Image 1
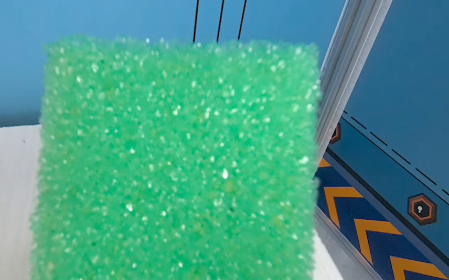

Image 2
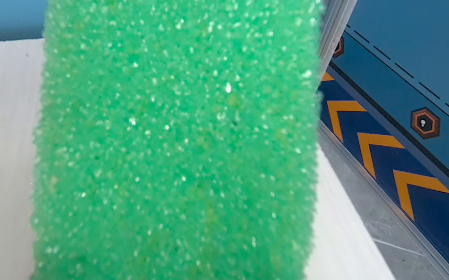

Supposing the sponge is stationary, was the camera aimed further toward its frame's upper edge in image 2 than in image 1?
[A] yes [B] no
B
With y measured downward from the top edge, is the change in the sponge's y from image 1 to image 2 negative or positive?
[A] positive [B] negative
B
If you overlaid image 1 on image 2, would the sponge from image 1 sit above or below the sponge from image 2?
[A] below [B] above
A
